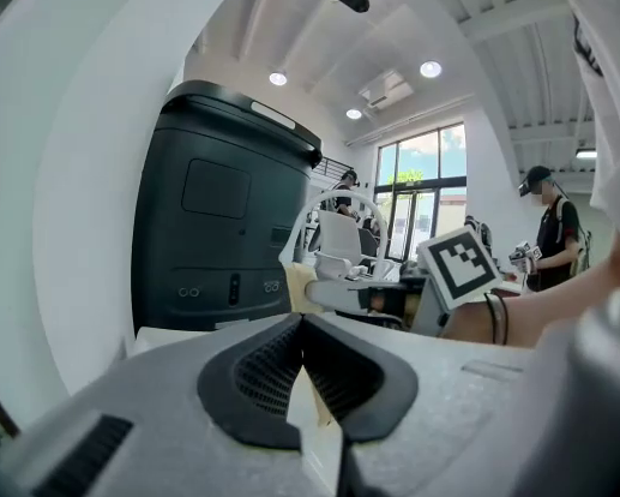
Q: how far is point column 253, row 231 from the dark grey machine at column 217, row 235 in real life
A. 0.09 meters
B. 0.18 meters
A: A.
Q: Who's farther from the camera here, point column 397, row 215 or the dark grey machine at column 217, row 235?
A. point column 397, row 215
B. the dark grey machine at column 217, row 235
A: A.
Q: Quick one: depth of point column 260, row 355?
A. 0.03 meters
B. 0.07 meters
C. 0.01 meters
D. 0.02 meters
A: B.
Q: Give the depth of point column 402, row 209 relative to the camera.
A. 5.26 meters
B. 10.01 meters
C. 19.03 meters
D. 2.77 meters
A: A.
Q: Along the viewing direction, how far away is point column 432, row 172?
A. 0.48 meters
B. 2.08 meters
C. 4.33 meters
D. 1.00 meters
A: C.
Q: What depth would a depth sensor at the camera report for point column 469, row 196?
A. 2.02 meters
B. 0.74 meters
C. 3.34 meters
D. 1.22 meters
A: C.
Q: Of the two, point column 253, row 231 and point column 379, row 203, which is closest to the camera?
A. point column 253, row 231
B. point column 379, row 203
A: A.
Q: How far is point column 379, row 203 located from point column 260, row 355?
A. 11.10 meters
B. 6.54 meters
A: B.
